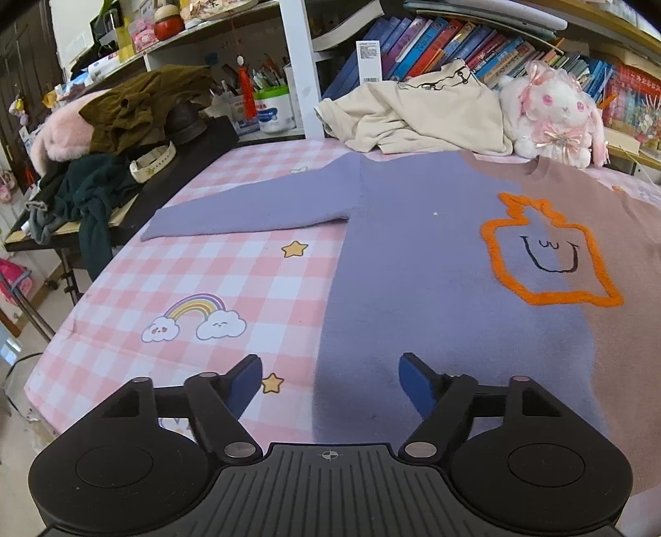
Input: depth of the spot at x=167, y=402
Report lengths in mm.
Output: 83 millimetres
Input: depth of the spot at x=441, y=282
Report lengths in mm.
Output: 232 millimetres
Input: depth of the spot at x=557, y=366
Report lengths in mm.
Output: 160 millimetres
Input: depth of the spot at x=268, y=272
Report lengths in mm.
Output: 281 millimetres
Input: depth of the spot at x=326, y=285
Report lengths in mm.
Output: 258 millimetres
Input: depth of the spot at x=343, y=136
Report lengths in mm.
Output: 484 millimetres
